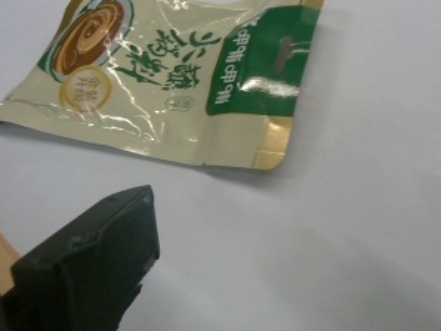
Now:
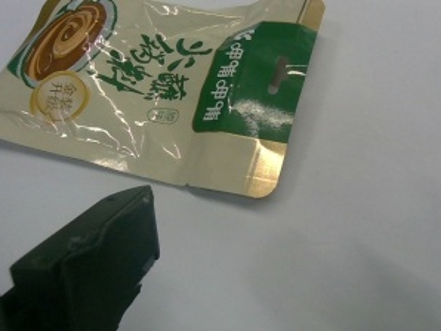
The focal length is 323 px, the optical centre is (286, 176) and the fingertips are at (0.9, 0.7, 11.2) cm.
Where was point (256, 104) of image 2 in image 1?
[263, 82]
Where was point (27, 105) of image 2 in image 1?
[56, 98]
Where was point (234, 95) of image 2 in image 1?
[243, 77]
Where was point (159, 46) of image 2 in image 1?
[173, 40]
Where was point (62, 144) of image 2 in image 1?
[90, 132]
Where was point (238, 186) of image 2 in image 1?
[248, 161]
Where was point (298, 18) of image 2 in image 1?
[300, 1]
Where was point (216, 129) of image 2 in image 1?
[227, 110]
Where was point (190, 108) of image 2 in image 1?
[203, 94]
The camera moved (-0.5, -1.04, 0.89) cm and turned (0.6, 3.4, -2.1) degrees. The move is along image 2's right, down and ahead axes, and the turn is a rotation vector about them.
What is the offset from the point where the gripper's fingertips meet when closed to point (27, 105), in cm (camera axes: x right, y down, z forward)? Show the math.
Match in image 1: (56, 98)
Lens distortion: small
Without the rotation = (56, 98) rotated by (-0.6, -3.4, 2.1) degrees = (30, 89)
Shift in y = 89 - 105 = -16 px
Pixels from centre = 89 - 176 = -87 px
Depth = (focal length * move down - pixels from centre * move ahead) / shift = (323 * (-1.04) - (-87) * 0.89) / (-16) = (-335.92 - (-77.43)) / (-16) = -258.49 / (-16) = 16.2 cm
Right of the camera ~ -13.2 cm
Down from the camera ~ -3.6 cm
From the fingertips = (right, down, depth) - fingertips = (-13.2, -3.6, 16.2) - (0.9, 0.7, 11.2) = (-14.1, -4.3, 5.0) cm
Is that point where the fingertips would close? no
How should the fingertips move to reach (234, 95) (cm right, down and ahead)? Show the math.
Match in image 1: (243, 77)
Lens distortion: small
Without the rotation = (243, 77) rotated by (-0.6, -3.4, 2.1) degrees = (227, 78)
Shift in y = 78 - 95 = -17 px
Pixels from centre = 78 - 176 = -98 px
Depth = (focal length * move down - pixels from centre * move ahead) / shift = (323 * (-1.04) - (-98) * 0.89) / (-17) = (-335.92 - (-87.22)) / (-17) = -248.7 / (-17) = 14.6 cm
Right of the camera = (x - centre x) * depth / focal length = (234 - 286) * 14.6 / 323 = -2.4 cm
Down from the camera = (y - centre y) * depth / focal length = (95 - 176) * 14.6 / 323 = -3.7 cm
From the fingertips = (right, down, depth) - fingertips = (-2.4, -3.7, 14.6) - (0.9, 0.7, 11.2) = (-3.3, -4.4, 3.4) cm
Is that point where the fingertips would close? no
